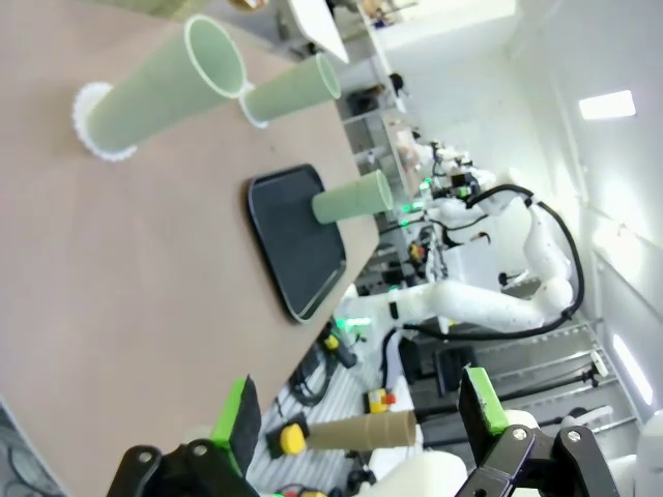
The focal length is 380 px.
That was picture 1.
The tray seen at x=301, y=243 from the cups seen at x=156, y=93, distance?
about 18.3 inches

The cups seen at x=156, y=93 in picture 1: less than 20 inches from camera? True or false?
true

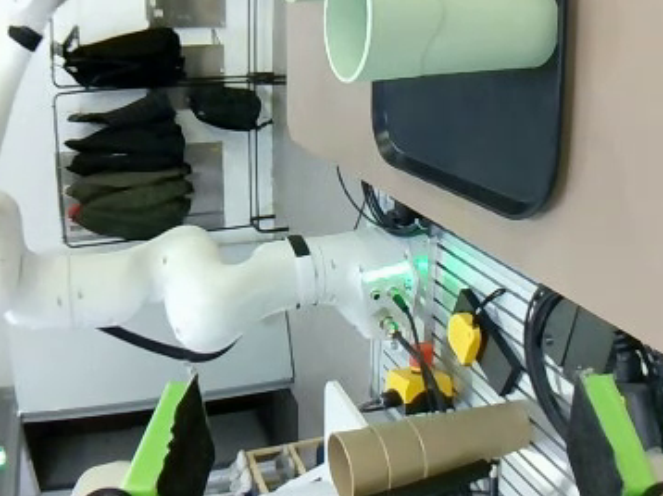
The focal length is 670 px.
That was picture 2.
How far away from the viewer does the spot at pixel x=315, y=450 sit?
about 145.3 inches

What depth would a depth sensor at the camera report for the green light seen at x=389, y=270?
about 40.0 inches

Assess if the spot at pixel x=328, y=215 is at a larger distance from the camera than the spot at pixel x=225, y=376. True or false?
false

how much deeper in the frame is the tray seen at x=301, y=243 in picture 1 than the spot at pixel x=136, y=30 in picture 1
about 12.6 inches

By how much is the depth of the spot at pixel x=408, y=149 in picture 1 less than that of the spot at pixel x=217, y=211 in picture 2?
81.2 inches

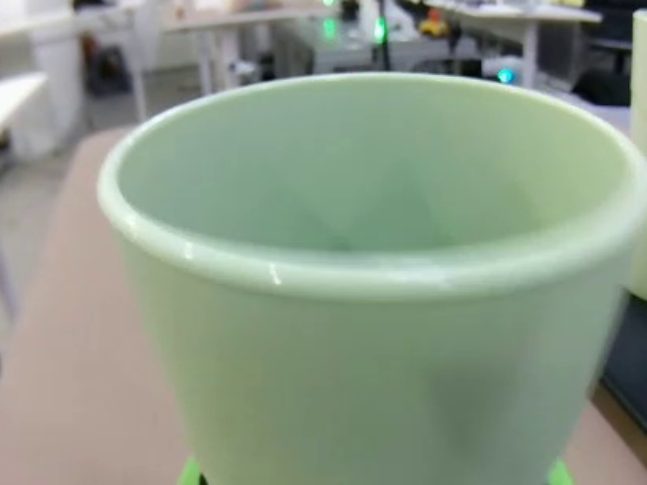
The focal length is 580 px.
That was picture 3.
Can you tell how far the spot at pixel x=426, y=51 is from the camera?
about 75.4 inches

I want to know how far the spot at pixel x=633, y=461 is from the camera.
about 8.4 inches

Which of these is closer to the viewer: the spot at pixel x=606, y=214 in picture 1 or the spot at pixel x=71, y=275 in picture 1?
the spot at pixel x=71, y=275 in picture 1

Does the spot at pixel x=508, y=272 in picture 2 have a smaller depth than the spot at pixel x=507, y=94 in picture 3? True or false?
false

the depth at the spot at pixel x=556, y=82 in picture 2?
about 18.0 inches

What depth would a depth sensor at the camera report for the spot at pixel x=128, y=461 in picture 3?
about 9.0 inches

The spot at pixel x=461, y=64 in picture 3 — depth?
about 78.7 inches

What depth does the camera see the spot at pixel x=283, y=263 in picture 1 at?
about 25.2 inches

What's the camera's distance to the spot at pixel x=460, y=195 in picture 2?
about 23.8 inches

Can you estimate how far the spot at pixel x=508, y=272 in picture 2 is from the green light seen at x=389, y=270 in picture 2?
about 9.5 inches

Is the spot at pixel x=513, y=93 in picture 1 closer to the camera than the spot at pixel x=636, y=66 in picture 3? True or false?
false

